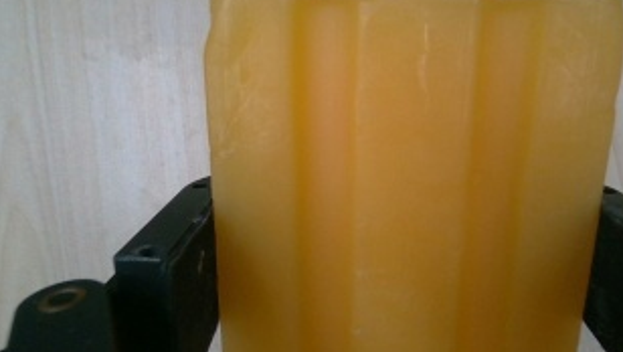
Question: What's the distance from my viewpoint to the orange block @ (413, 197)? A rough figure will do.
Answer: 70 mm.

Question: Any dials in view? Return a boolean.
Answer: False

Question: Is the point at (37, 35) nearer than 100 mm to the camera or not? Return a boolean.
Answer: False

